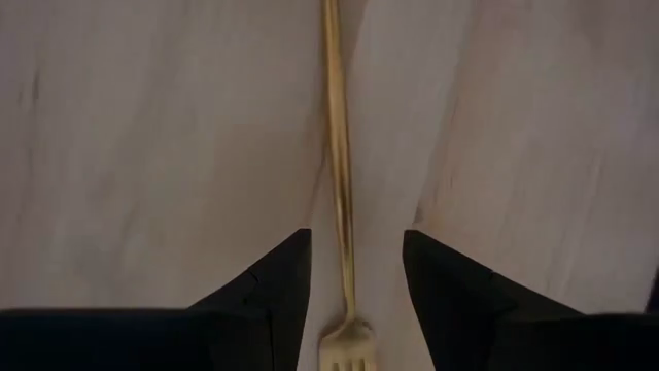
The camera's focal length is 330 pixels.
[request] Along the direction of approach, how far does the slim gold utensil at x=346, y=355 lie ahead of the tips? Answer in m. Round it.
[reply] 0.02 metres
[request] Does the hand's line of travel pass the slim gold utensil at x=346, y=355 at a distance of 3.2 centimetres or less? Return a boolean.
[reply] false
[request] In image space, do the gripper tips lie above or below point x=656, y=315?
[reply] above
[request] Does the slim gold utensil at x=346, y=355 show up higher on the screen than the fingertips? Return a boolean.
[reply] false
